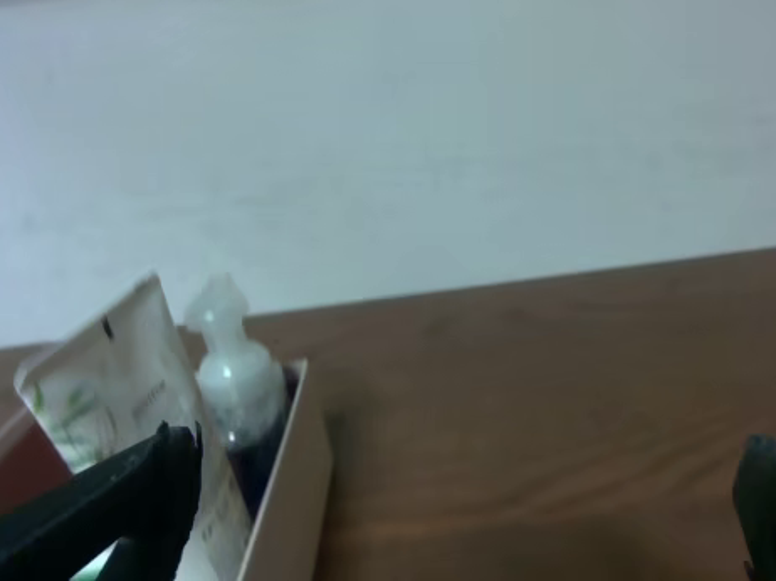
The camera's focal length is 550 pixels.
L/R of the bottle at x=241, y=373 w.r.t. gripper - Left
forward distance from the fingertips along the approach axis to the bottle at x=241, y=373 - 18.9 cm
